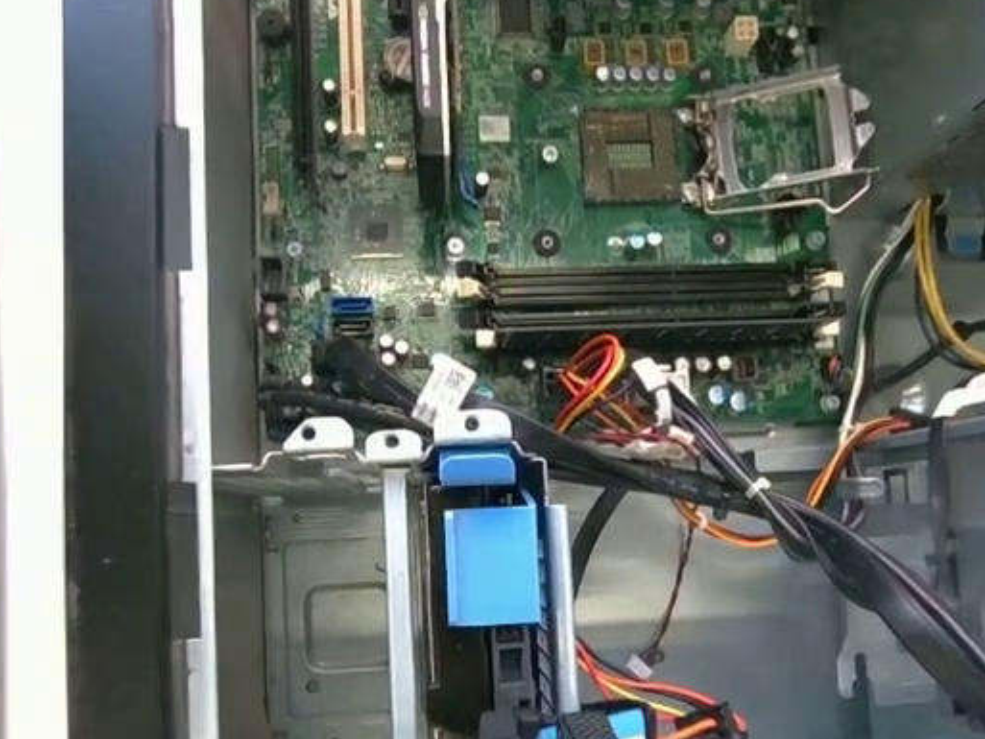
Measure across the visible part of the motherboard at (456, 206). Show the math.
Real size ≈ 23.3 cm
Edges: (258, 206), (815, 206)
Size in the image = 815 − 258 = 557 px
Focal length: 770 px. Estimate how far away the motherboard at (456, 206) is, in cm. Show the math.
Depth = focal length × real size ÷ size in the image = 770 × 23.3 ÷ 557 = 32.2 cm
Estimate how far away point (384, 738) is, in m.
0.313
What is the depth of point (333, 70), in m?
0.317
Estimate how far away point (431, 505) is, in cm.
17.4
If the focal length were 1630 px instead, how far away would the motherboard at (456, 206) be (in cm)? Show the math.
Depth = focal length × real size ÷ size in the image = 1630 × 23.3 ÷ 557 = 68.2 cm
